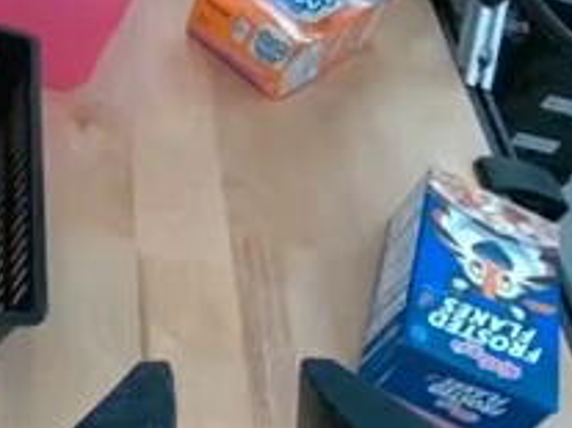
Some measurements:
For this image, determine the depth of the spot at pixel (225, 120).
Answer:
483 millimeters
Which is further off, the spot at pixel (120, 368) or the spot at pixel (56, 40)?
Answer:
the spot at pixel (56, 40)
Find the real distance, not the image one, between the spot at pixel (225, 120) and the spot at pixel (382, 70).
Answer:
140 millimeters
